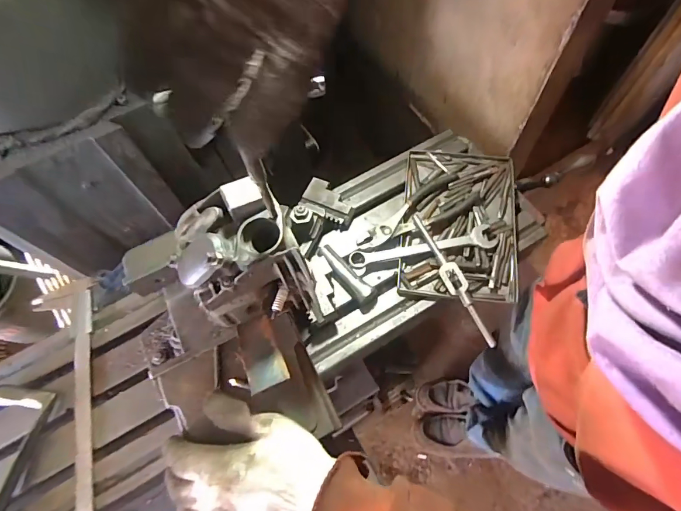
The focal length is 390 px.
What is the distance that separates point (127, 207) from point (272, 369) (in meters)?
0.491

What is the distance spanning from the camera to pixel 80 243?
2.122 feet

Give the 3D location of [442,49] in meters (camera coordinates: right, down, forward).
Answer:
(0.311, -0.629, 1.203)

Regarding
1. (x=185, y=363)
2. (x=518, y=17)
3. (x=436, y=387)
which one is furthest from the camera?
(x=436, y=387)

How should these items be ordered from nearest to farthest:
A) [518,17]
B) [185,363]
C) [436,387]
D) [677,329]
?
[677,329]
[185,363]
[518,17]
[436,387]

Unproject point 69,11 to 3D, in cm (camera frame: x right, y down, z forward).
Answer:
(-32.2, -28.9, 46.9)

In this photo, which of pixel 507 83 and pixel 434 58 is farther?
pixel 434 58

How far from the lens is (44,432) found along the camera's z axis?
0.497 meters

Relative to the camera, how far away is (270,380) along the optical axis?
0.337 meters

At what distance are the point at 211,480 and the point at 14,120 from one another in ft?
1.642

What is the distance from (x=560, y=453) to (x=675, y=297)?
0.370m

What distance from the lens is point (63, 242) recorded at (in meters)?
0.631

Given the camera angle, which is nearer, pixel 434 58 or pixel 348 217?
pixel 348 217

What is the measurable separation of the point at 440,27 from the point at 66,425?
49.94 inches

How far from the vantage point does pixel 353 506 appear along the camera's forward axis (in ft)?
0.928

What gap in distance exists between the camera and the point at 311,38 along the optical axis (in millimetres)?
173

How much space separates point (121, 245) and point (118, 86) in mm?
278

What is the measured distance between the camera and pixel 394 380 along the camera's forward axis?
4.505 ft

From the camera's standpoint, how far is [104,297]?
0.567 m

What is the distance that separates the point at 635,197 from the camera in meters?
0.205

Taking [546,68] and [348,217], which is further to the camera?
[546,68]

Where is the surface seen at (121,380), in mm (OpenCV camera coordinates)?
(-286, 164, 516)

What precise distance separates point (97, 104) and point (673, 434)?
2.181 ft
